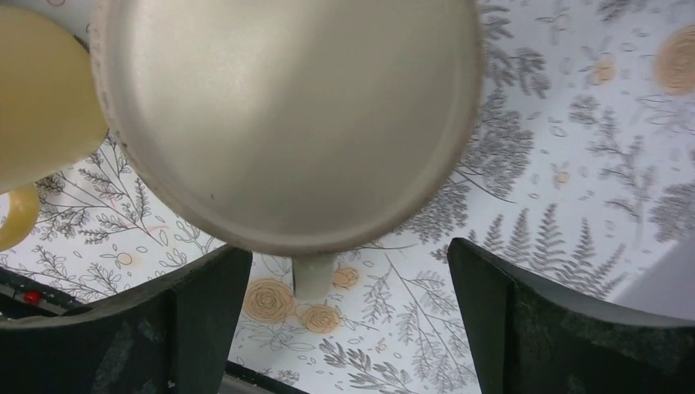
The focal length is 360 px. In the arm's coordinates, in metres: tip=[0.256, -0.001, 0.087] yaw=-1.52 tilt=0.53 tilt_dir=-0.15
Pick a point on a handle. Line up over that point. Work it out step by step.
Handle: pixel (22, 215)
Spot straight below the gripper: (336, 187)
Gap right in the image ≈ -0.174 m
Gap up in the image ≈ -0.003 m
Image right, in the arm's axes = (cos(yaw), sin(yaw)) = (cos(-1.52), sin(-1.52)) = (0.051, -0.999)
Image up, in the arm's axes = (-sin(yaw), cos(yaw)) = (0.999, 0.051)
Move = gap right × image right + gap up × image up = -0.174 × (0.051, -0.999) + (-0.003) × (0.999, 0.051) = (-0.012, 0.174) m
Goal = tip + move = (0.256, -0.001) + (-0.012, 0.174) = (0.244, 0.173) m
Distance to move = √((-0.012)² + 0.174²) = 0.174 m
Lined up already (within 0.02 m)? 0.174 ≥ 0.02, so no
